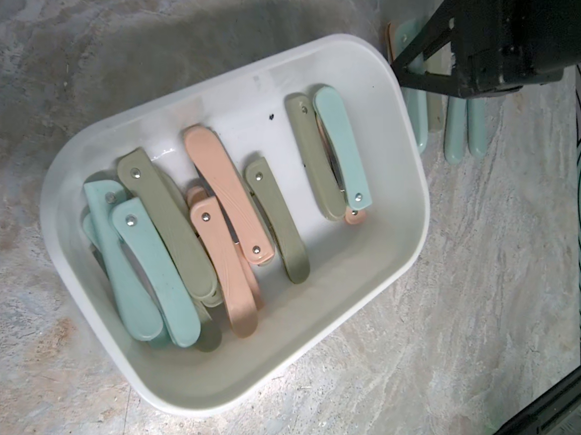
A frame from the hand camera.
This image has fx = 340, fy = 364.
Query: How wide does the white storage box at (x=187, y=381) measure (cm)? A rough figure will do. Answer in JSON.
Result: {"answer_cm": 16}
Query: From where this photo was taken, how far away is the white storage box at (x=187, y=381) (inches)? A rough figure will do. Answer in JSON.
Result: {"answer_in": 9}
